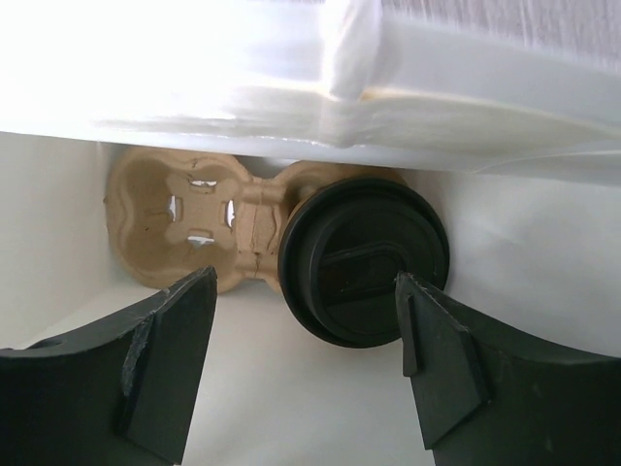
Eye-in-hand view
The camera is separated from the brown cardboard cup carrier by 0.308 m.
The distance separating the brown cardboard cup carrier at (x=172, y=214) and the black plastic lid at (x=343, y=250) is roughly 0.182 m.
